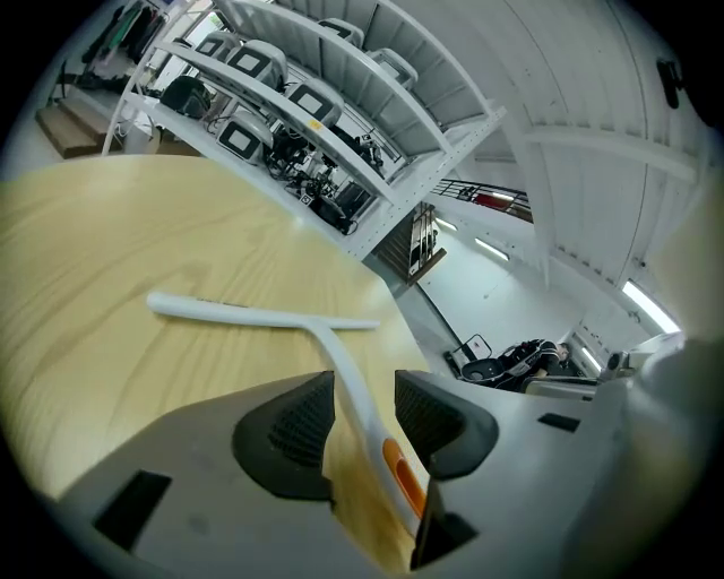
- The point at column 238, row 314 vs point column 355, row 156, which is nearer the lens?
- The point at column 238, row 314
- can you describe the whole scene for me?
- a gripper with dark ridged fingertips is over a pale wooden table, where white stick-like objects are lying, one with an orange patch. behind the table there's a white metal rack holding several grey and white machines and a jumble of dark equipment. the room around it has white walls, strip lights and some steps, and someone in dark clothes is off to the right.
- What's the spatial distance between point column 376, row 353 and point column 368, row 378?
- Around 1.9 in
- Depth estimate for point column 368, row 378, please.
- Around 6.3 in
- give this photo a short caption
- gripper over a wooden tabletop
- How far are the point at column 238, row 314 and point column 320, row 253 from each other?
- Around 9.5 in
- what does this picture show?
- a fisheye view from a gripper reaching over a light wooden table, with its two dark fingertips around a long white object that has an orange patch.
